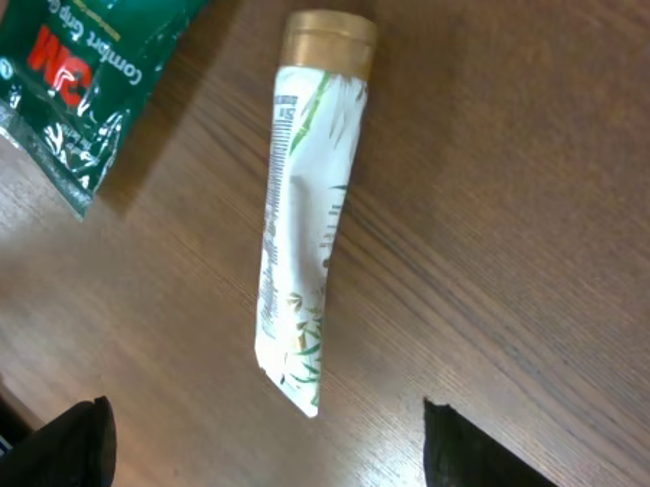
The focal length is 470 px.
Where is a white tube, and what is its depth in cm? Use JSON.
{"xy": [318, 103], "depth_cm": 23.0}
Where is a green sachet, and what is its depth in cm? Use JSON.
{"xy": [81, 51], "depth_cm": 29.6}
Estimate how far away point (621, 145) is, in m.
0.229
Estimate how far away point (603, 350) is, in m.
0.251
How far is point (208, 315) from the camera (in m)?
0.333
